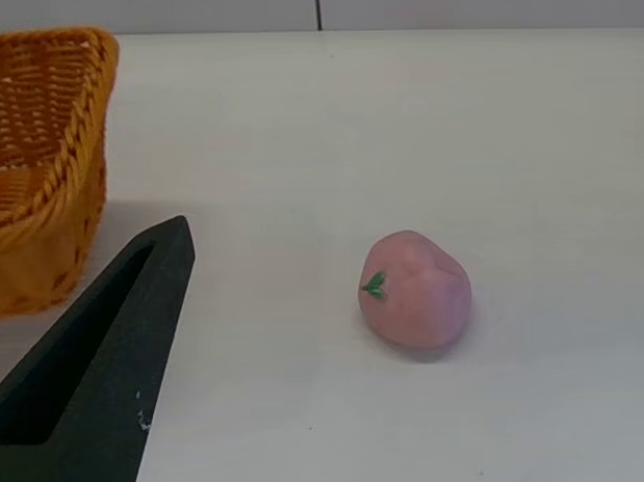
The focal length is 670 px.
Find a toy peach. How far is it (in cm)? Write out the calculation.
Location: (414, 291)
Opposite edges: (362, 270), (469, 316)
Size in pixels = sqrt((469 - 362)**2 + (316 - 270)**2) = 116 px
Actual size ~ 5.6 cm
Depth = focal length * actual size / size in pixels = 670 * 5.6 / 116 = 32.3 cm
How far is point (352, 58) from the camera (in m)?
0.62
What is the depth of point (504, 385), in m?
0.32
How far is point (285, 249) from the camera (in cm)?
40.4
